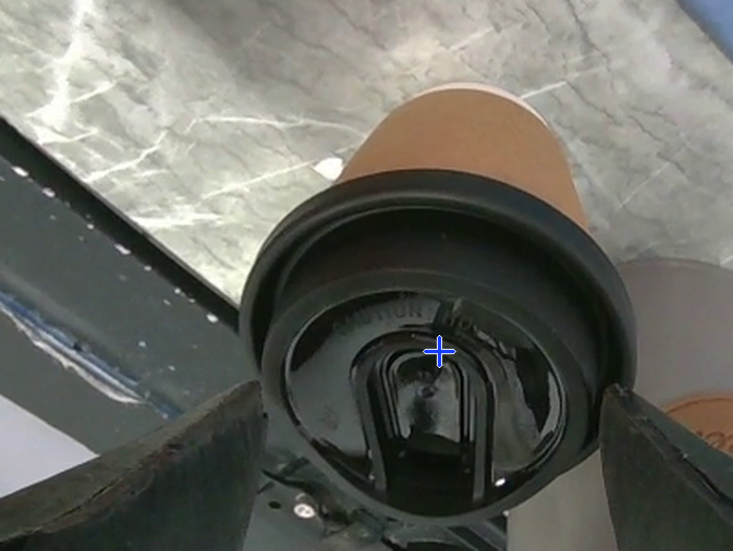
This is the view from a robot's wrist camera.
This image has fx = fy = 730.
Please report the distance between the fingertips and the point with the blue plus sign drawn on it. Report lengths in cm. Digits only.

1.2

